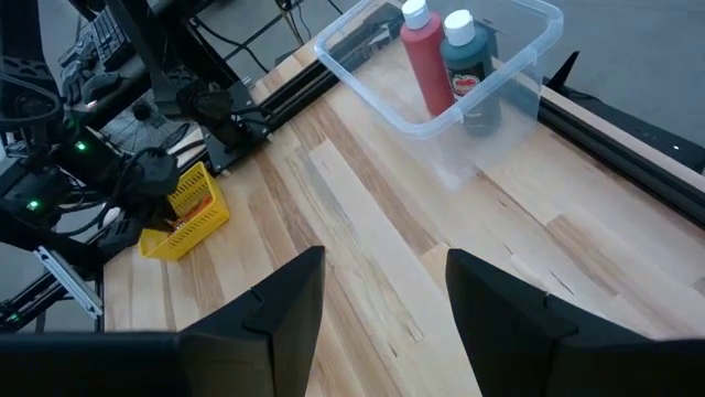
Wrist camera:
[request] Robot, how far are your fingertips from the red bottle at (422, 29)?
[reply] 37.9 centimeters
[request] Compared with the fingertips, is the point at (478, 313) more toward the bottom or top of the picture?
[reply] bottom
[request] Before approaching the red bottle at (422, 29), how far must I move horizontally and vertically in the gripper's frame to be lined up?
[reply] right: 6.8 centimeters, up: 9.7 centimeters
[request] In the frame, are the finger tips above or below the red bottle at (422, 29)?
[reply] below
